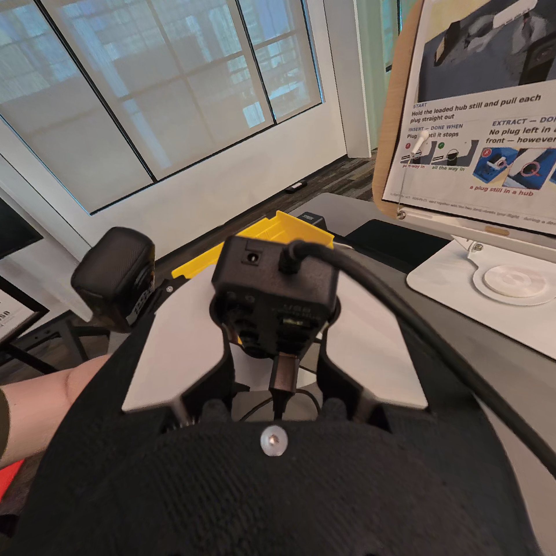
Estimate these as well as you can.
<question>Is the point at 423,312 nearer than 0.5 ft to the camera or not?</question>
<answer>no</answer>
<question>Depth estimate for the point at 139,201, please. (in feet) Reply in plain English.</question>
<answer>The camera is 7.9 ft from the point at 139,201.</answer>
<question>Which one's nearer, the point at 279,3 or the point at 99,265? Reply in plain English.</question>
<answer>The point at 99,265 is closer to the camera.</answer>
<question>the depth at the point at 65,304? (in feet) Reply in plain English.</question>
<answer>It's 7.1 ft away.</answer>
